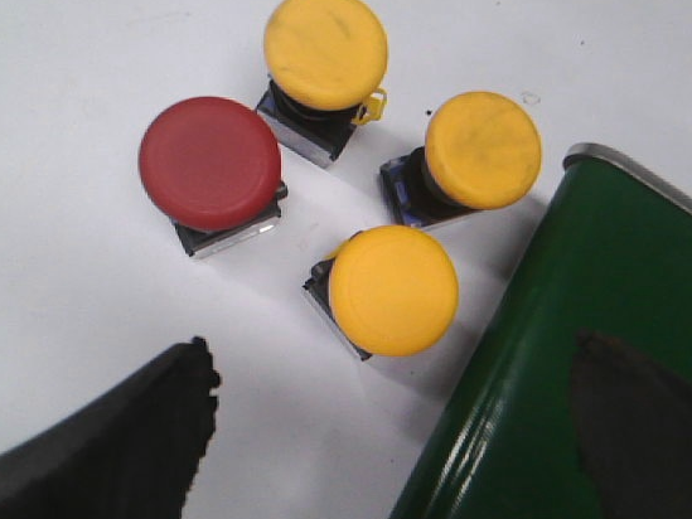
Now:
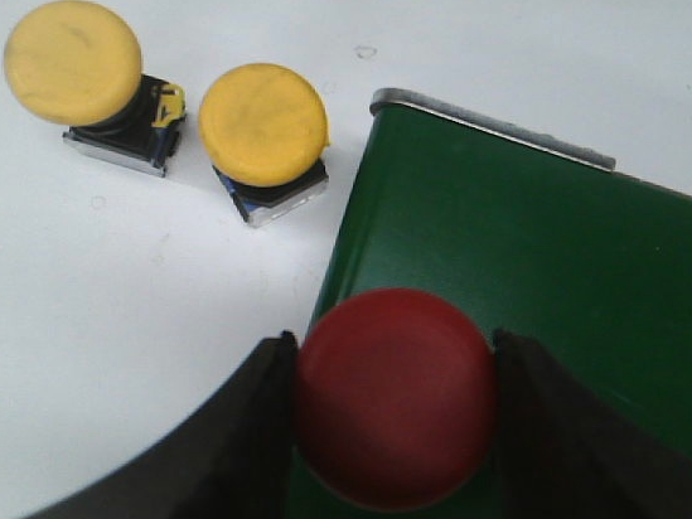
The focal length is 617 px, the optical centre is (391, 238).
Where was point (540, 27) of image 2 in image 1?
[690, 116]
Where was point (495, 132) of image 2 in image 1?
[686, 210]
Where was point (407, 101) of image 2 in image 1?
[614, 160]
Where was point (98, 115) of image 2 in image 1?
[339, 104]
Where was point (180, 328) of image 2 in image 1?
[309, 317]
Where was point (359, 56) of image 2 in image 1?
[524, 100]
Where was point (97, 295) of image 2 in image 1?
[240, 266]
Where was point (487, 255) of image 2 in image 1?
[657, 323]
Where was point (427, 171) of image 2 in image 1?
[619, 231]
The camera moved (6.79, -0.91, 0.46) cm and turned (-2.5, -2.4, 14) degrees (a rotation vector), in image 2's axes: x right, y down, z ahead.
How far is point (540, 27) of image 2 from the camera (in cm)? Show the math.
Match in image 1: (690, 116)
Lens distortion: small
Without the rotation = (690, 116) rotated by (2.5, 2.4, -14) degrees = (683, 11)
Parallax in x = 683 - 540 = 143 px
Pixels from centre = 683 - 391 = 292 px
Depth = (focal length · move right - pixels from centre · move ahead) / parallax = (617 · 6.79 - 292 · 0.46) / 143 = (4189.43 - 134.32) / 143 = 4055.11 / 143 = 28.4 cm
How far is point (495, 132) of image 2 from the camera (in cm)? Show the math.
Match in image 1: (686, 210)
Lens distortion: small
Without the rotation = (686, 210) rotated by (2.5, 2.4, -14) degrees = (701, 107)
Parallax in x = 701 - 495 = 206 px
Pixels from centre = 701 - 391 = 310 px
Depth = (focal length · move right - pixels from centre · move ahead) / parallax = (617 · 6.79 - 310 · 0.46) / 206 = (4189.43 - 142.6) / 206 = 4046.83 / 206 = 19.6 cm
